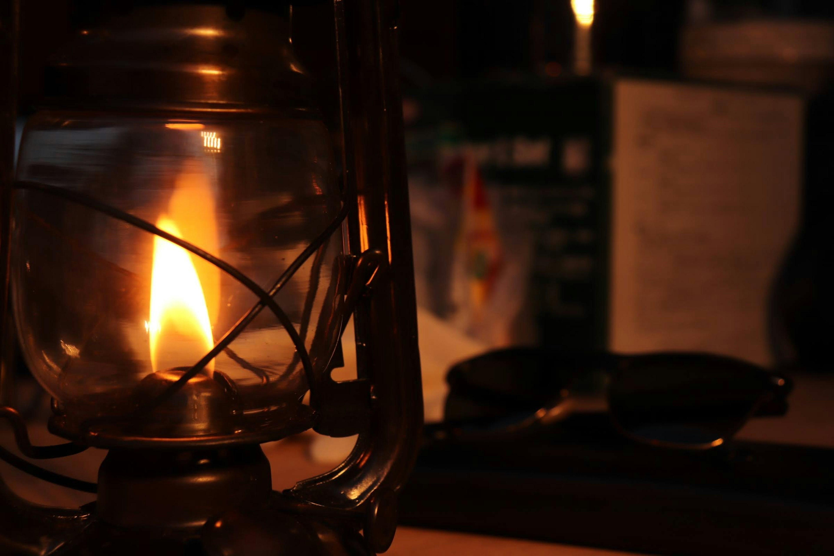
Q: Is the sunglasses at (630, 385) nearer the camera than the orange flame at (184, 277) is?
A: Nope.
Q: From where this photo was taken, how far away is the spot at (367, 258)? [centimetres]
A: Estimated at 35.7 cm.
Q: What's the distance from my viewpoint to the sunglasses lens at (684, 397)? [centimetres]
A: Approximately 51.9 cm.
Q: I'm wondering how far the sunglasses lens at (684, 397) is from the sunglasses at (630, 385). [centimetres]
A: They're about 2.2 cm apart.
Q: What's the distance from my viewpoint to the spot at (210, 314)? [centimetres]
A: I'd say 34.4 cm.
Q: Let me know the depth of the metal bracket on lantern at (356, 392). [centimetres]
A: Its depth is about 36.2 cm.
Q: How much extra depth does the sunglasses frame at (613, 373) have over the spot at (122, 171)? [centimetres]
A: My estimate is 19.5 cm.
